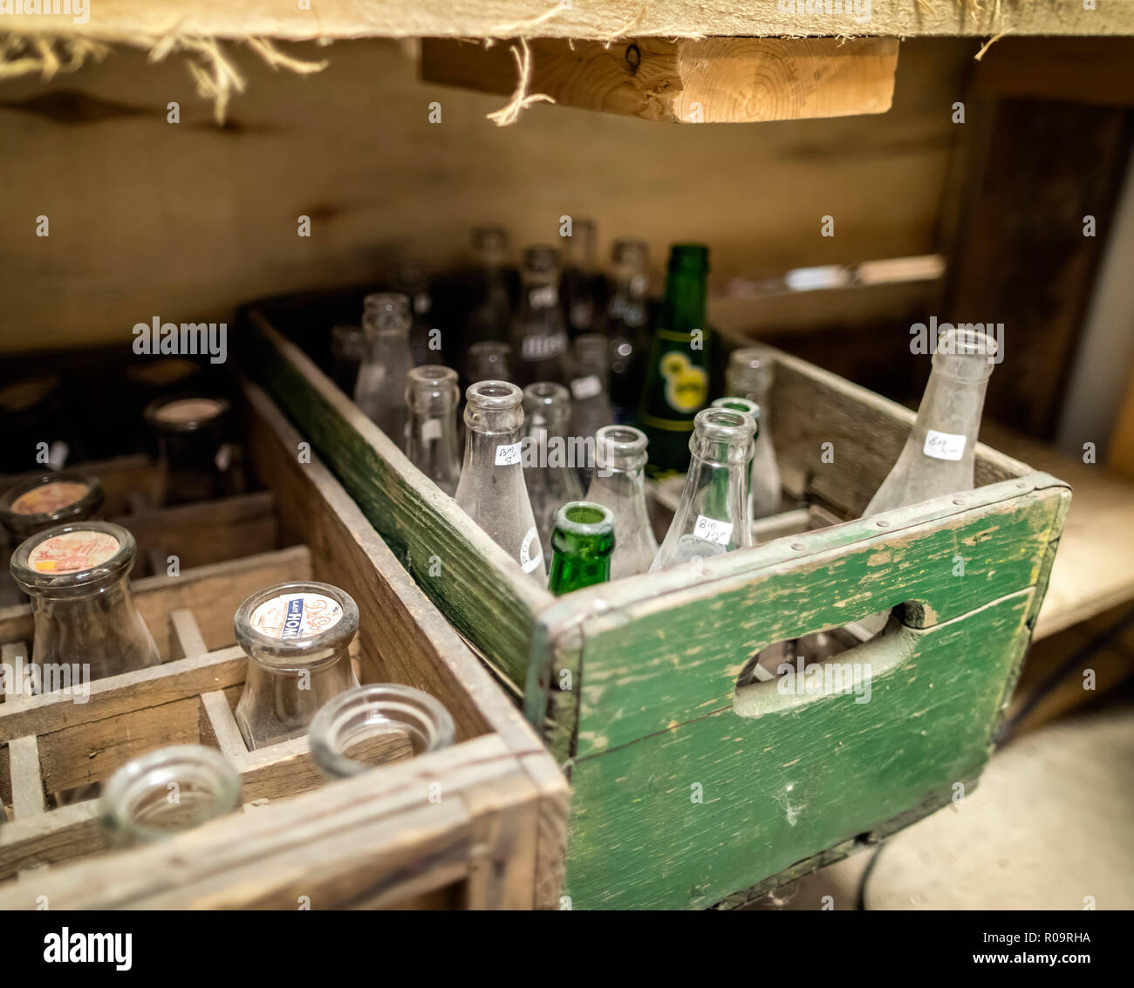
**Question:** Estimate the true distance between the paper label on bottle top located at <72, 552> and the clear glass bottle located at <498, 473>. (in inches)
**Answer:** About 7.8 in, straight-line.

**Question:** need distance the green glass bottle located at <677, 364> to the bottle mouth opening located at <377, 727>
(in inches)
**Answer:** Best guess: 15.8 in.

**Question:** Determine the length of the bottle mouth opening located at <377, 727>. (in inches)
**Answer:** About 2.1 in.

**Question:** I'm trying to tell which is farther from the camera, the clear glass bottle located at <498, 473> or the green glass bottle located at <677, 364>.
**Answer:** The green glass bottle, it's more distant.

